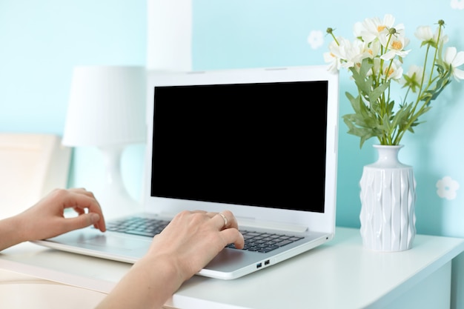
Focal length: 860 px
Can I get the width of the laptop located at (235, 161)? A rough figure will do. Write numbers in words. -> thirty-two centimetres
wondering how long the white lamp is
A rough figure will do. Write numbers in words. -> twenty-nine centimetres
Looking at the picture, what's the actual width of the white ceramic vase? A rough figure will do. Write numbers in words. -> eight centimetres
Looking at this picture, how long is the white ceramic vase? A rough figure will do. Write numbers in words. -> fifteen centimetres
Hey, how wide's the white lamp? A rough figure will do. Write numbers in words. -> fifteen centimetres
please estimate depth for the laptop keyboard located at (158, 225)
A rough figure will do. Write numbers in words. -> one hundred thirty-five centimetres
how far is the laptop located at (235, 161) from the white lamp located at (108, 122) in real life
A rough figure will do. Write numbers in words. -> thirty-nine centimetres
